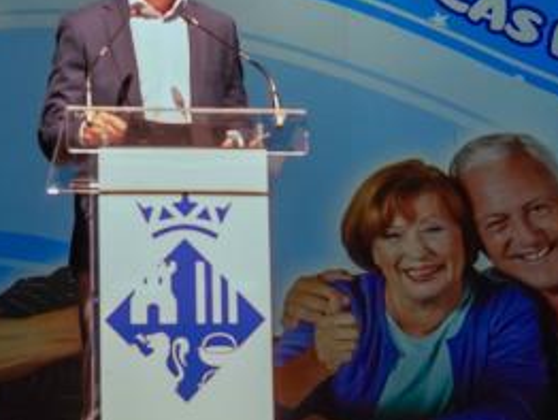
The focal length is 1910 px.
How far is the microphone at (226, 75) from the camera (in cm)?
315.4
